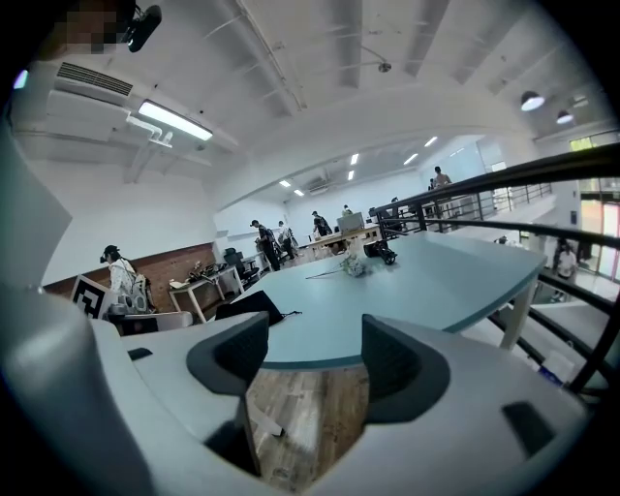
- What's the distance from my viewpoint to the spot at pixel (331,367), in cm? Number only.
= 23.7
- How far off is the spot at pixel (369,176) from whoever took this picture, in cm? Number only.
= 507.8
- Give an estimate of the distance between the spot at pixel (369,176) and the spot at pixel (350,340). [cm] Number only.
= 595.8
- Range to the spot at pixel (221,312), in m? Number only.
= 0.534
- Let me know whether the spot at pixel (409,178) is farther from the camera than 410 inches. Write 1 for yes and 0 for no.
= 0
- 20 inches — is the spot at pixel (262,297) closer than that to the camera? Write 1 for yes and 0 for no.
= 0
